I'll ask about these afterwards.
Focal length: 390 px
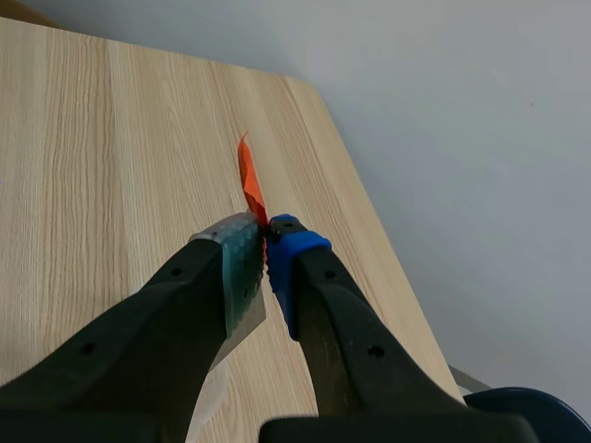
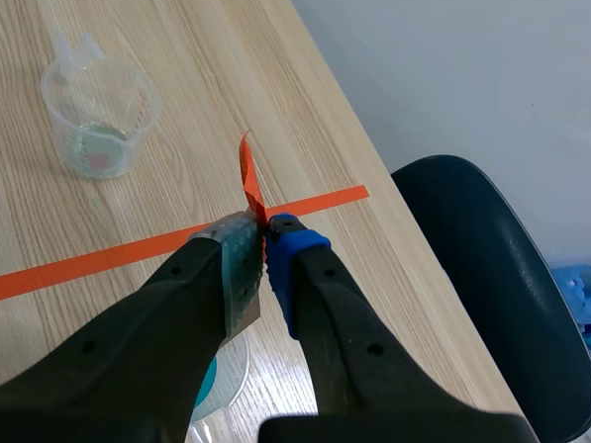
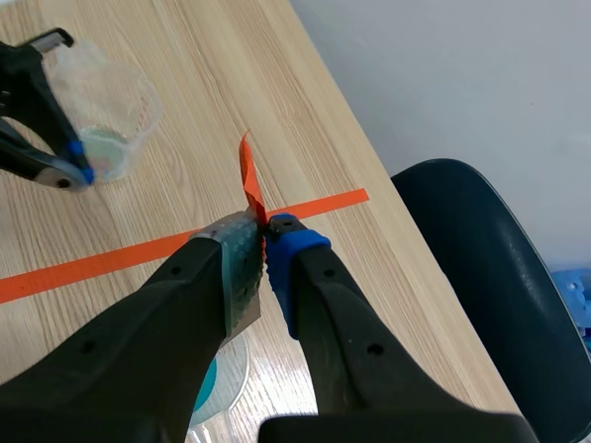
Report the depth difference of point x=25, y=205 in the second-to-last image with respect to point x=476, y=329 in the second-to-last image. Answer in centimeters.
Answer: Around -21.5 centimeters, I think.
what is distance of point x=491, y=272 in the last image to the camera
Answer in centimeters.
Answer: Maybe 55.4 centimeters.
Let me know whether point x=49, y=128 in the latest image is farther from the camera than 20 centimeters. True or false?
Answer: True
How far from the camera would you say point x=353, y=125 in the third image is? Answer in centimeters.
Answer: Roughly 60.8 centimeters.
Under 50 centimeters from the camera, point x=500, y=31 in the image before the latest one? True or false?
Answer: False
